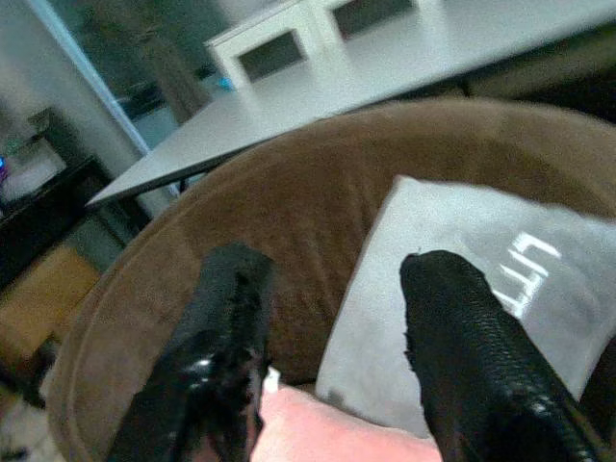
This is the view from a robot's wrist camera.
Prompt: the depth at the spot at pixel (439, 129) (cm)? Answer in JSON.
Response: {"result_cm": 46.6}

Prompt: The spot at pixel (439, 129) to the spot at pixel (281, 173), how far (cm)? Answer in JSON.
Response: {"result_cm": 22.4}

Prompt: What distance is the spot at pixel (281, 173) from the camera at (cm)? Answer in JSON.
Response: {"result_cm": 56.9}

